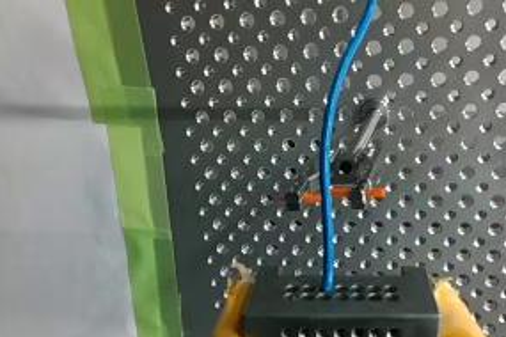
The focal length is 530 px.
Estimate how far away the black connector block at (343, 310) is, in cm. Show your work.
Physical size ≈ 4.0 cm
Edge pixels: (244, 310), (435, 310)
Size in the image = 435 − 244 = 191 px
Depth = focal length × physical size / size in the image = 530 × 4.0 / 191 = 11.1 cm
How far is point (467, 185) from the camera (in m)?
0.356
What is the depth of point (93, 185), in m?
0.411
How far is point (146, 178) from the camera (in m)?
0.397
